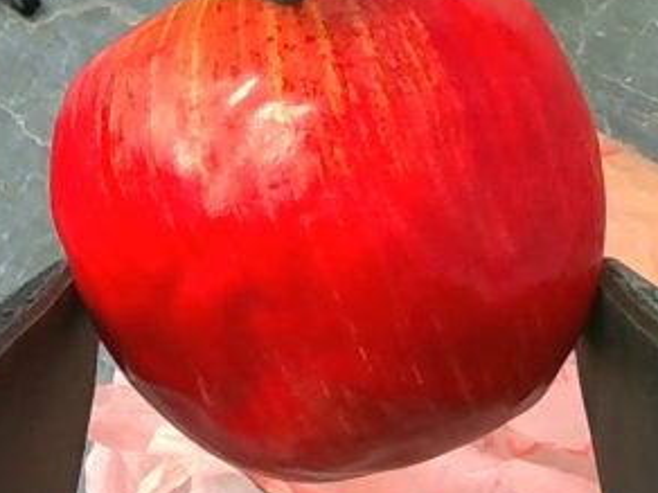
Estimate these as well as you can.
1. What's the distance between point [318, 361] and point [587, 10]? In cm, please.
41.0 cm.
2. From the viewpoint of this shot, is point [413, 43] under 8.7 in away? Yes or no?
Yes.
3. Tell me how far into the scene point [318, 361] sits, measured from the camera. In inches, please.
4.5 in.
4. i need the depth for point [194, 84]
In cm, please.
11.2 cm.
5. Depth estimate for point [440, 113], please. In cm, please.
11.0 cm.
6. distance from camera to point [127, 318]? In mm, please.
120 mm.
